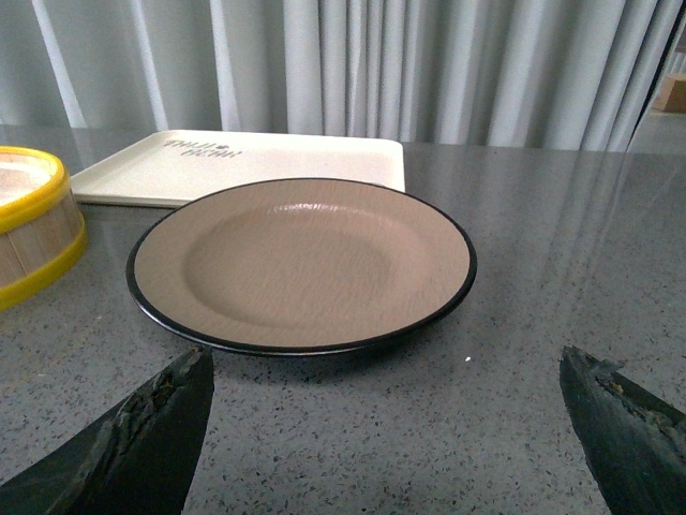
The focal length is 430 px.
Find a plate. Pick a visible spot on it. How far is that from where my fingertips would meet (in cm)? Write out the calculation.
Where the fingertips would meet: pixel (377, 358), depth ≈ 10.0 cm
Plate: pixel (286, 267), depth ≈ 30.9 cm
Ahead = object depth − fingertip depth = 30.9 − 10.0 = 20.9 cm
Right of the fingertips ≈ -4.9 cm
Down from the fingertips ≈ -1.9 cm
Distance = √(ahead² + right² + down²) = √(20.9² + (-4.9)² + (-1.9)²) = 21.6 cm
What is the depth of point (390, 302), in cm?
26.5
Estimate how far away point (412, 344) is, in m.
0.27
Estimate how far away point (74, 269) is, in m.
0.34
